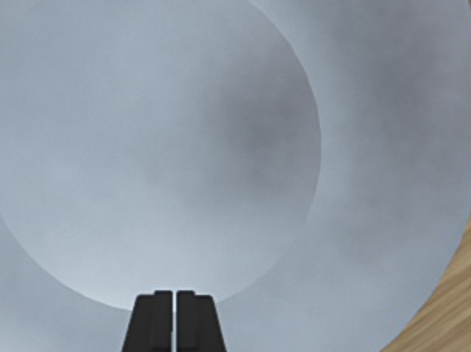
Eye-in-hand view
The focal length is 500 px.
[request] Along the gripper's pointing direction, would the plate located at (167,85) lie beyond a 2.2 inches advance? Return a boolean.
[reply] True
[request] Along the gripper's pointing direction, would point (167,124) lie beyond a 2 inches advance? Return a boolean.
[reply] True
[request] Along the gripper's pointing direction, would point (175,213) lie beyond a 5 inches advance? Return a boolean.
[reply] False
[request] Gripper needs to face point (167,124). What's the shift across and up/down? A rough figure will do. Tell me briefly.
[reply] Just 0 inches to the left and 1 inch up.
